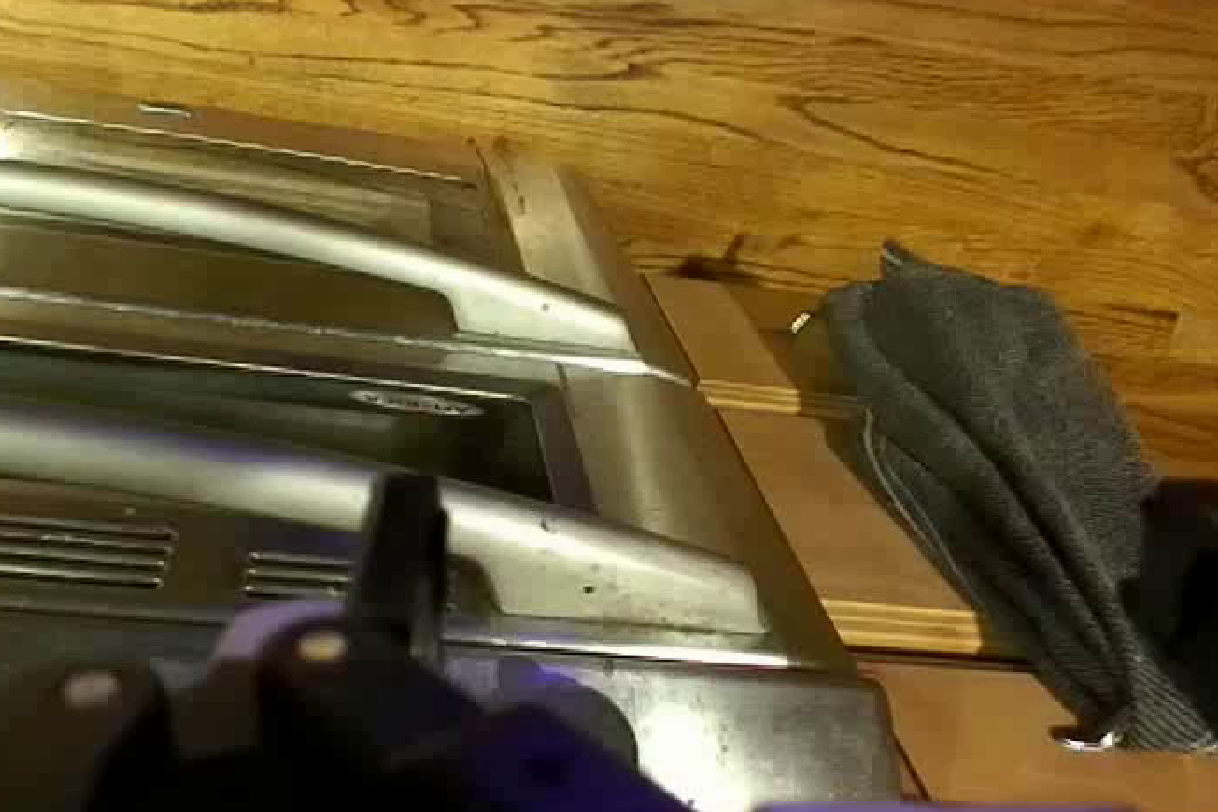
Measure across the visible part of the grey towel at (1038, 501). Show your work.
Actual span: about 13.1 cm
Edges: (939, 565), (1136, 439)
Span in pixels = sqrt((1136 - 939)^2 + (565 - 439)^2) = 234 px
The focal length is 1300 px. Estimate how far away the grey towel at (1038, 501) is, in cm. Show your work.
Depth = focal length * actual span / span in pixels = 1300 * 13.1 / 234 = 72.8 cm
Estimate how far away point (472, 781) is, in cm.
9.0
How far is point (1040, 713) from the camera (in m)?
0.621
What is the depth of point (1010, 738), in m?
0.597
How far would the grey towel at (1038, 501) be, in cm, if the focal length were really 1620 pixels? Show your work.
Depth = focal length * actual span / span in pixels = 1620 * 13.1 / 234 = 90.7 cm
